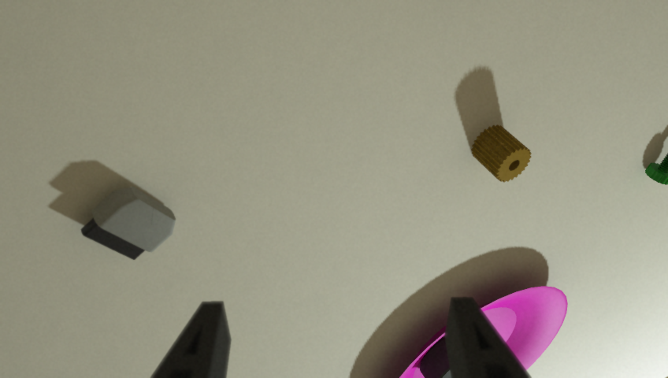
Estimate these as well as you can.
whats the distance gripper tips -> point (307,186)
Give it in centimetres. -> approximately 16.0 centimeters
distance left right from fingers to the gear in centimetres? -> 8.9 centimeters to the right
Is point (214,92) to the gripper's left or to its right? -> left
